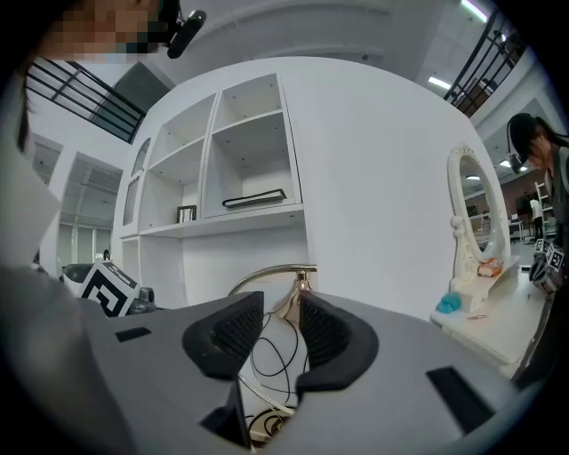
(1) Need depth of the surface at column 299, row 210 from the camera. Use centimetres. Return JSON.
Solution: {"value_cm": 29.8}
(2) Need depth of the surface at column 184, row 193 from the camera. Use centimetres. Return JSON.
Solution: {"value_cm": 67.9}
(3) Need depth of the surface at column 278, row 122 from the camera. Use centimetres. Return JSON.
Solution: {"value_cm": 37.7}
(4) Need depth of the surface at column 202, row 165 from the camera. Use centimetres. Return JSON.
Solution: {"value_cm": 37.2}
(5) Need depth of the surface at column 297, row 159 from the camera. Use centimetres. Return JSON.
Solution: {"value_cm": 31.1}
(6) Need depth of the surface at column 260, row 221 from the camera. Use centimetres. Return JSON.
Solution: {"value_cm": 39.6}
